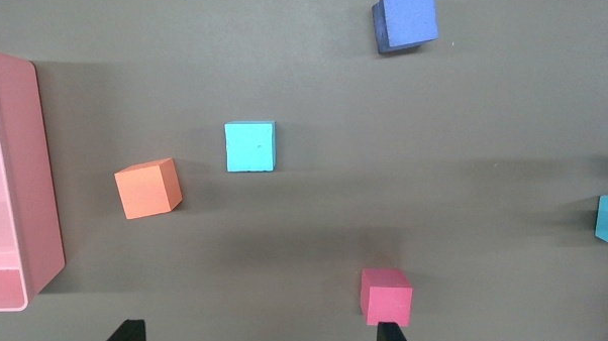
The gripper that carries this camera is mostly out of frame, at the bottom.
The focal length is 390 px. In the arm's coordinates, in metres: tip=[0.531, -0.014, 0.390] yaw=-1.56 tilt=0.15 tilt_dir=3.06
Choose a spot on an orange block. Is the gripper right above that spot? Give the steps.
Orange block: at (148, 186)
Spot straight below the gripper: (284, 159)
Error right in the picture ≈ -0.171 m
Error up in the picture ≈ -0.019 m
Picture right, in the arm's axes = (cos(yaw), sin(yaw)) = (cos(-1.56), sin(-1.56)) = (0.011, -1.000)
Picture up, in the arm's axes = (-sin(yaw), cos(yaw)) = (1.000, 0.011)
Move = error right × picture right + error up × picture up = -0.171 × (0.011, -1.000) + (-0.019) × (1.000, 0.011) = (-0.021, 0.171) m
Goal = tip + move = (0.531, -0.014) + (-0.021, 0.171) = (0.510, 0.157) m
Length of the move = √((-0.021)² + 0.171²) = 0.172 m
Lined up (within 0.02 m)? 0.172 ≥ 0.02, so no
